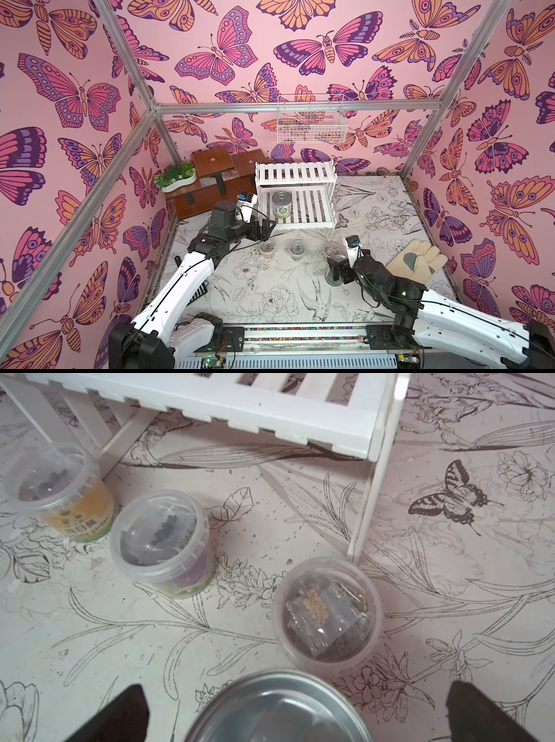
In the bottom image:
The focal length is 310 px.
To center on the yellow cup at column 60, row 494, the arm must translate left.
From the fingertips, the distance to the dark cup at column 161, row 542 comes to 173 millimeters.
